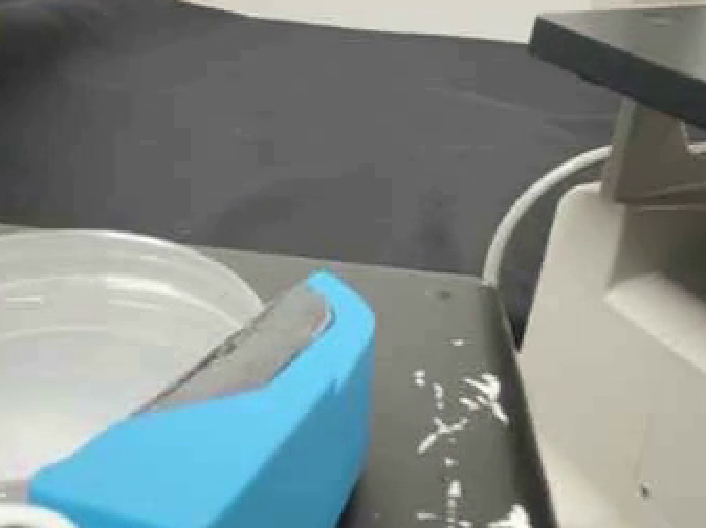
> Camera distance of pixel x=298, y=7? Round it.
Its depth is about 105 centimetres.
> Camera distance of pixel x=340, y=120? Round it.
Its depth is about 75 centimetres.
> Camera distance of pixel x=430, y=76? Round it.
Its depth is about 89 centimetres.
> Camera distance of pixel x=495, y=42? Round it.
Its depth is about 103 centimetres.
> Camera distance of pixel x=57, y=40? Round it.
Its depth is about 80 centimetres.
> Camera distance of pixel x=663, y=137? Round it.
Its depth is about 29 centimetres.
